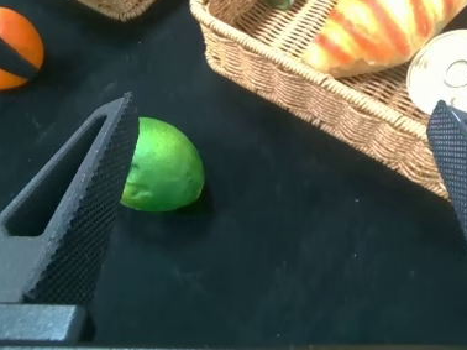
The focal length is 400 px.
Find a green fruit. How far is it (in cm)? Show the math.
Pixel: (163, 187)
Opposite edges: (158, 210), (176, 129)
Apparent size = sqrt((176 - 158)**2 + (210 - 129)**2) = 83 px
Actual size ~ 5.7 cm
Depth = focal length * actual size / apparent size = 400 * 5.7 / 83 = 27.5 cm
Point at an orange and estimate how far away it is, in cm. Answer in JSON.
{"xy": [4, 21], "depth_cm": 34.8}
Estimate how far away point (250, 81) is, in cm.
34.2
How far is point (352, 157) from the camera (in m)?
0.32
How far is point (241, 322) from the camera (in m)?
0.27
